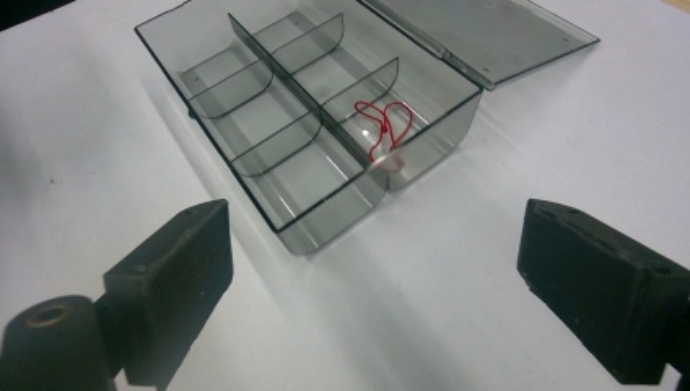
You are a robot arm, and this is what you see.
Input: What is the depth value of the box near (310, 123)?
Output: Approximately 20.9 centimeters.
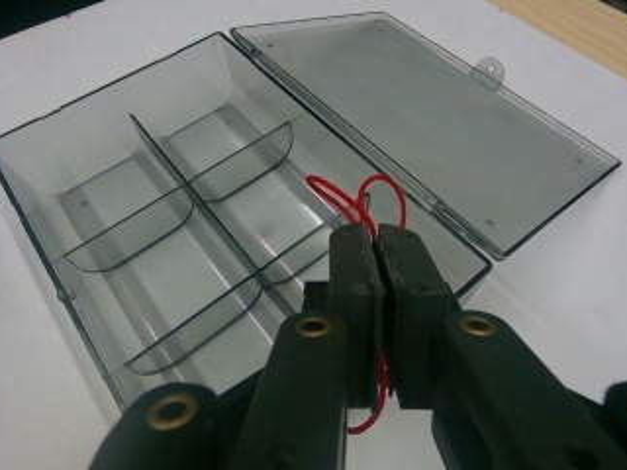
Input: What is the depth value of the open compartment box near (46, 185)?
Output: Approximately 22.0 centimeters.
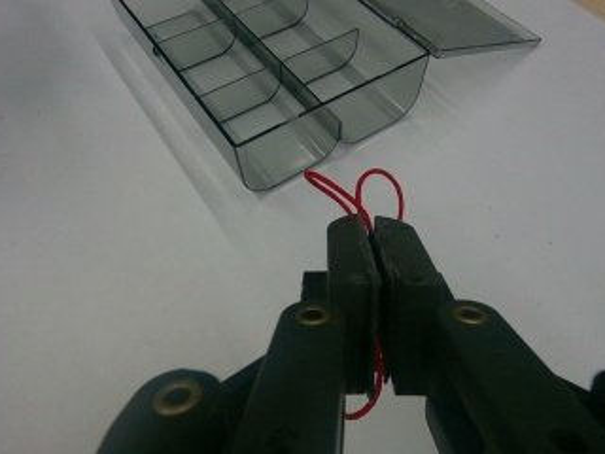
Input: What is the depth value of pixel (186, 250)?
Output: Approximately 21.1 centimeters.
